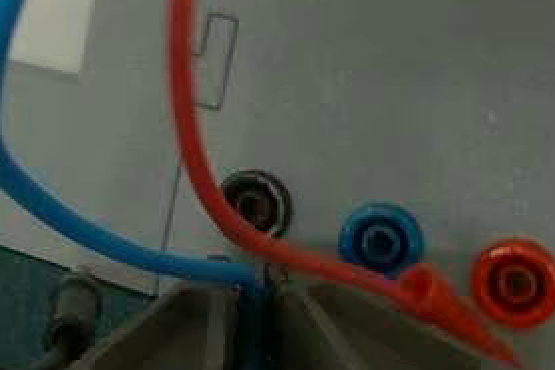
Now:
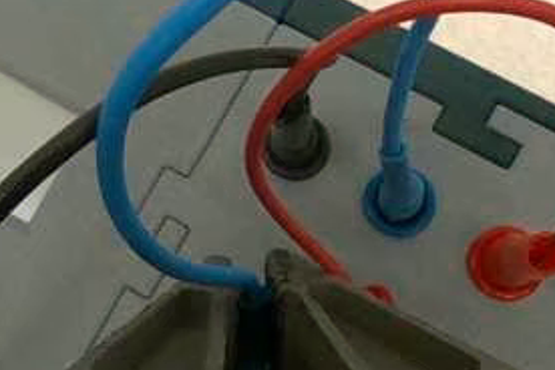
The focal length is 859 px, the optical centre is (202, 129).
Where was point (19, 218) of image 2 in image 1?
[64, 71]
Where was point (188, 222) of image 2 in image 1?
[234, 14]
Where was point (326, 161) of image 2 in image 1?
out of view
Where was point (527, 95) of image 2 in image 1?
out of view
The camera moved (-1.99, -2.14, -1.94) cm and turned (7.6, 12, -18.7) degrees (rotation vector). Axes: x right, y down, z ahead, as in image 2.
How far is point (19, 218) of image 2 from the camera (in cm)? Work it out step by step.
Match in image 1: (64, 71)
Lens distortion: small
Corrected for the turn = (64, 71) rotated by (-7.6, -12, 18.7) degrees = (-117, 110)
Parallax in x = -117 − 19 = -136 px
Pixels from centre = -117 − 202 = -319 px
Depth = (focal length × move right − pixels from centre × move ahead) / parallax = (859 × (-1.99) − (-319) × (-1.94)) / (-136) = (-1709.41 − 618.86) / (-136) = -2328.27 / (-136) = 17.1 cm
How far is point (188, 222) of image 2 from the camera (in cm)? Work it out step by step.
Match in image 1: (234, 14)
Lens distortion: small
Corrected for the turn = (234, 14) rotated by (-7.6, -12, 18.7) degrees = (73, 113)
Parallax in x = 73 − 188 = -115 px
Pixels from centre = 73 − 202 = -129 px
Depth = (focal length × move right − pixels from centre × move ahead) / parallax = (859 × (-1.99) − (-129) × (-1.94)) / (-115) = (-1709.41 − 250.26) / (-115) = -1959.67 / (-115) = 17.0 cm
